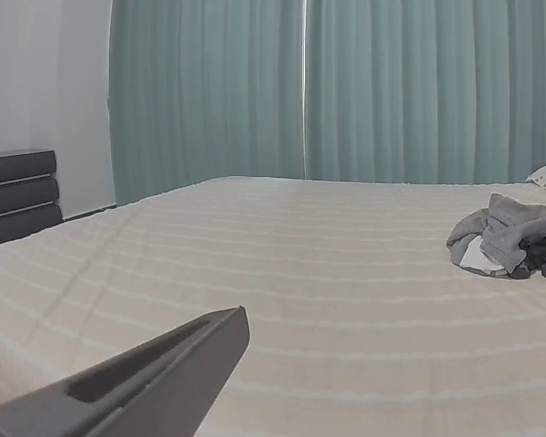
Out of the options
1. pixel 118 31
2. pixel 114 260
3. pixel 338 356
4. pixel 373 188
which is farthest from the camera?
pixel 118 31

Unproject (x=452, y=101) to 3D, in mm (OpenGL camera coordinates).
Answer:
(936, 619, -1624)

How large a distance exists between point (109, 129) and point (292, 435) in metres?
2.842

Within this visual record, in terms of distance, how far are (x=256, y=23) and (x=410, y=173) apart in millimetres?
1318

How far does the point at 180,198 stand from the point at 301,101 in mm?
960

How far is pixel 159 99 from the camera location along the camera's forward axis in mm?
2468

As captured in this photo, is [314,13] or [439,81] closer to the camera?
[439,81]

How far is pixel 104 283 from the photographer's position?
74.1 centimetres

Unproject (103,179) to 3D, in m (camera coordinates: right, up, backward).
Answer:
(-1.331, 0.254, -2.774)

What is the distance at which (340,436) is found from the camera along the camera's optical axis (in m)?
0.350

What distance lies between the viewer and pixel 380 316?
0.556 meters

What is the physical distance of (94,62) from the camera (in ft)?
8.085

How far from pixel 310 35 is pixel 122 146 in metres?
1.701

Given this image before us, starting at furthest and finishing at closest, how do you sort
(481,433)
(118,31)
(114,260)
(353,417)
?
(118,31) > (114,260) > (353,417) > (481,433)

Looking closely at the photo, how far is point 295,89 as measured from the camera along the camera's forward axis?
1.988 metres

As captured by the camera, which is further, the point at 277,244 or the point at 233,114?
the point at 233,114

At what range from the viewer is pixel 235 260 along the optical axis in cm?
83.2

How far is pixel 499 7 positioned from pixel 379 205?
1329mm

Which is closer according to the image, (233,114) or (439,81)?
(439,81)

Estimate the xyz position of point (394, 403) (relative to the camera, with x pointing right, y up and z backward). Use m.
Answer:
(0.124, -0.219, -0.375)

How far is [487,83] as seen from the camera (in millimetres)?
1510

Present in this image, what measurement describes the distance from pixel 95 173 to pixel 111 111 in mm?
478

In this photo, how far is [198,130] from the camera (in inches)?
93.88
